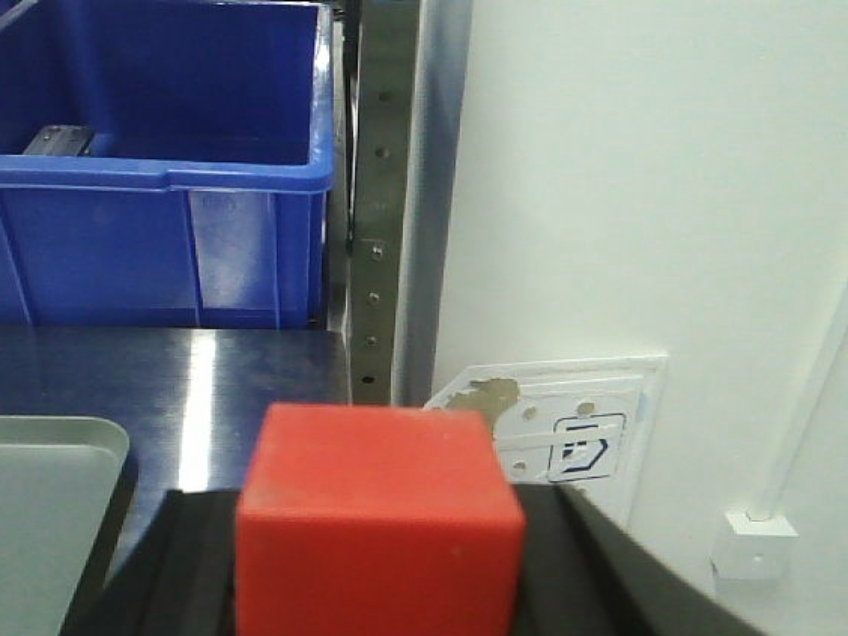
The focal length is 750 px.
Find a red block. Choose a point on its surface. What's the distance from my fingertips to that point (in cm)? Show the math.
Where the fingertips would meet: pixel (367, 521), depth ~ 12.0 cm
Red block: pixel (382, 522), depth ~ 8.7 cm
Ahead = object depth - fingertip depth = 8.7 - 12.0 = -3.3 cm
Right of the fingertips ~ 0.2 cm
Down from the fingertips ~ -0.8 cm
Straight-line distance = sqrt(ahead**2 + right**2 + down**2) = sqrt((-3.3)**2 + 0.2**2 + (-0.8)**2) = 3.4 cm
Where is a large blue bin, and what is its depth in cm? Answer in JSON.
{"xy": [188, 224], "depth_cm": 55.9}
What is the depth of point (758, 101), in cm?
74.7
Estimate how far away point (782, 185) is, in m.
0.796
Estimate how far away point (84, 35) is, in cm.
89.4
